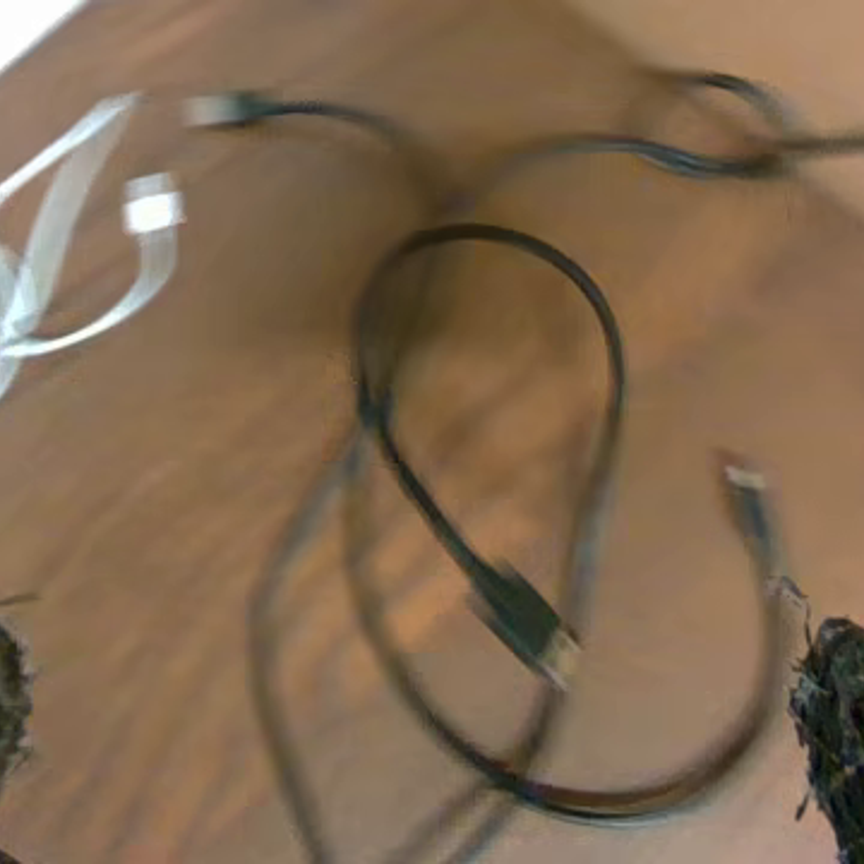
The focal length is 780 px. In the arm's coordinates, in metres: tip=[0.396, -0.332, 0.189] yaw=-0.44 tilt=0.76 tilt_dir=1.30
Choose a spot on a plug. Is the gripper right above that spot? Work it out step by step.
Plug: pixel (512, 608)
Going straight down, the gripper lands at: (479, 695)
Error right in the picture ≈ 0.012 m
Error up in the picture ≈ 0.031 m
Picture right, in the arm's axes = (cos(yaw), sin(yaw)) = (cos(-0.44), sin(-0.44)) = (0.905, -0.426)
Picture up, in the arm's axes = (-sin(yaw), cos(yaw)) = (0.426, 0.905)
Move = error right × picture right + error up × picture up = 0.012 × (0.905, -0.426) + 0.031 × (0.426, 0.905) = (0.024, 0.023) m
Goal = tip + move = (0.396, -0.332) + (0.024, 0.023) = (0.420, -0.309) m
Length of the move = √(0.024² + 0.023²) = 0.033 m
Lined up (within 0.02 m)? 0.033 ≥ 0.02, so no
